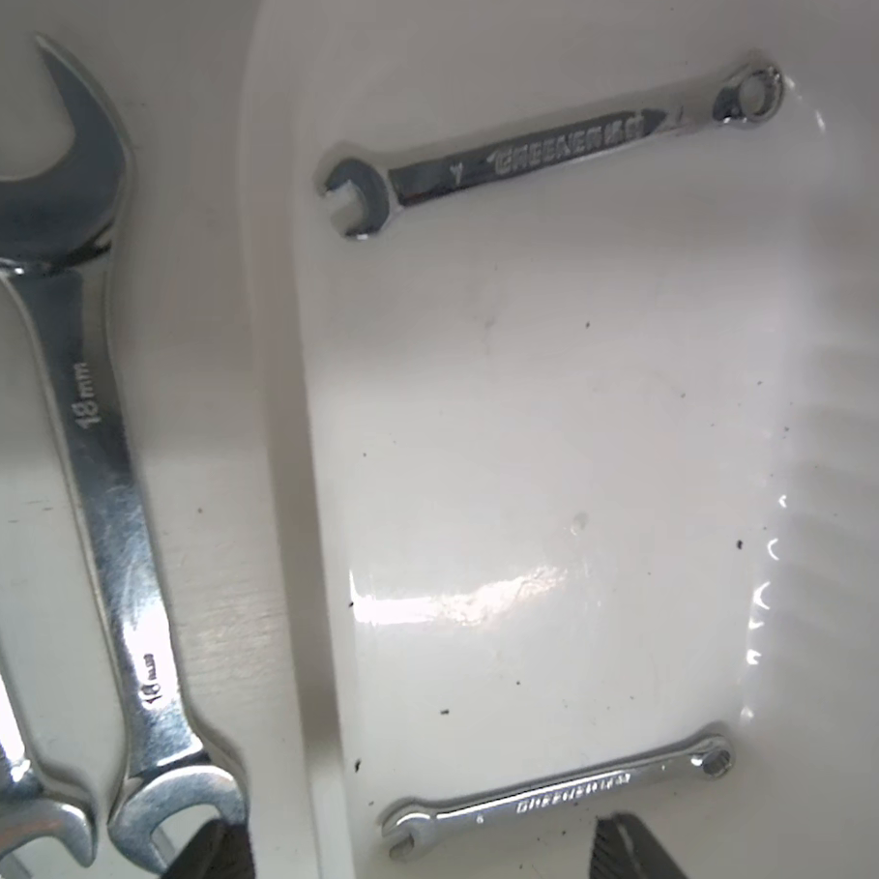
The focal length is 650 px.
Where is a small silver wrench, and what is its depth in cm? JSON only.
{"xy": [415, 822], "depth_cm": 19.0}
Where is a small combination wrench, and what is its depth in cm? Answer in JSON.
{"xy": [724, 102], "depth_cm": 15.3}
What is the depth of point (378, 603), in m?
0.166
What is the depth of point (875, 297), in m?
0.166
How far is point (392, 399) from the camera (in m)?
0.152
